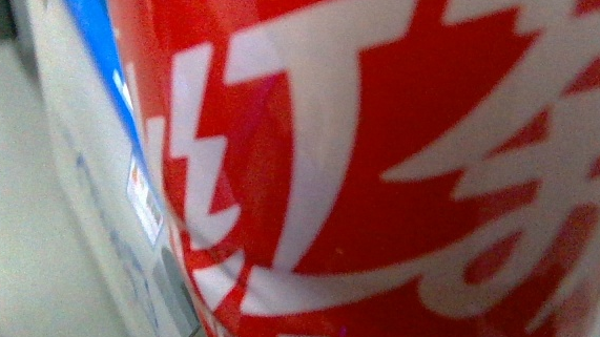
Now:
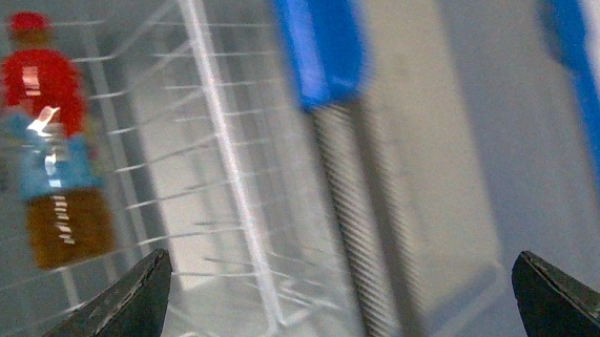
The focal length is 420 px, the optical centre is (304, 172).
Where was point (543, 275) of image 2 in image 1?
on the gripper
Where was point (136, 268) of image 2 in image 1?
on the gripper
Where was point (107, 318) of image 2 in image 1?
on the gripper
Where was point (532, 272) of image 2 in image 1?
on the gripper
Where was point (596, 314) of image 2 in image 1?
on the gripper
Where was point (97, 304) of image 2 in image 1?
on the gripper
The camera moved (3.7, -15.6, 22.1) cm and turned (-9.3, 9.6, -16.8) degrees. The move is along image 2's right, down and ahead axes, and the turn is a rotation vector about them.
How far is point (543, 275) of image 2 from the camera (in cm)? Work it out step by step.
Match in image 1: it moves with the camera, so can't triangulate
Depth by eye ≈ 8.7 cm
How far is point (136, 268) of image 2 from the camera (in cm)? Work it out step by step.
Match in image 1: it moves with the camera, so can't triangulate
Depth by eye ≈ 8.8 cm
